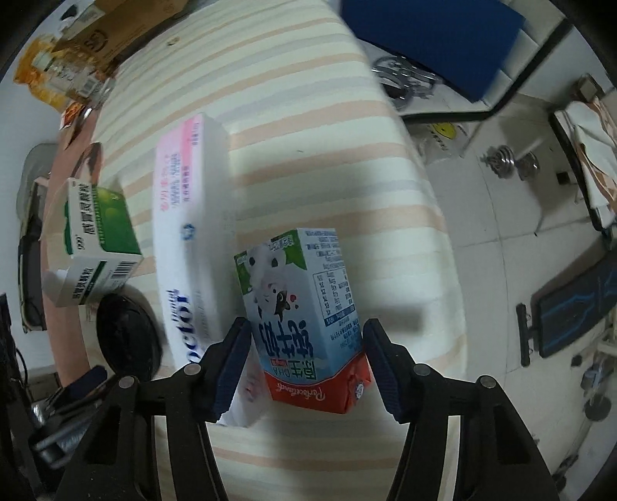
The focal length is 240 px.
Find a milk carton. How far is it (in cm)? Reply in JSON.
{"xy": [305, 316], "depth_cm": 9.4}
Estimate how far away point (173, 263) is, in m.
0.135
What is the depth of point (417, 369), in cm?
7.4
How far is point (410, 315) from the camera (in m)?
0.129
